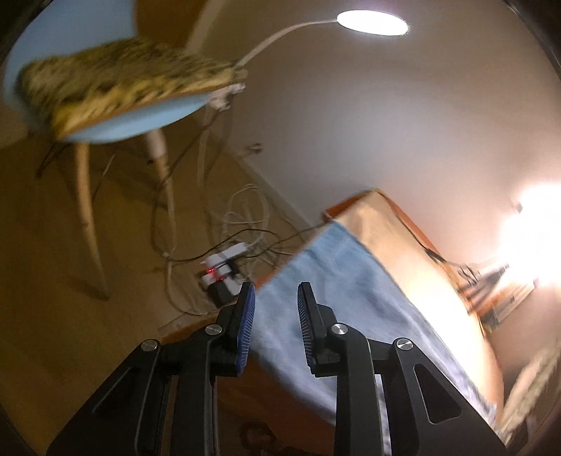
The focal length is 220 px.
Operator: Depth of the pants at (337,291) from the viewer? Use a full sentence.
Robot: The camera sees the pants at (337,291) at a depth of 234mm.
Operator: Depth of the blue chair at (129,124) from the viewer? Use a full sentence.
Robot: The camera sees the blue chair at (129,124) at a depth of 194mm.
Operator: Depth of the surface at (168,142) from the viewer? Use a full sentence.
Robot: The camera sees the surface at (168,142) at a depth of 837mm.
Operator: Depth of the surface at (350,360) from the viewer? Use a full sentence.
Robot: The camera sees the surface at (350,360) at a depth of 59mm.
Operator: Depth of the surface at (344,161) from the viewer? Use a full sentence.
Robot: The camera sees the surface at (344,161) at a depth of 684mm.
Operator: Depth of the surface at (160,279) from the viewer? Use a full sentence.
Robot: The camera sees the surface at (160,279) at a depth of 485mm.
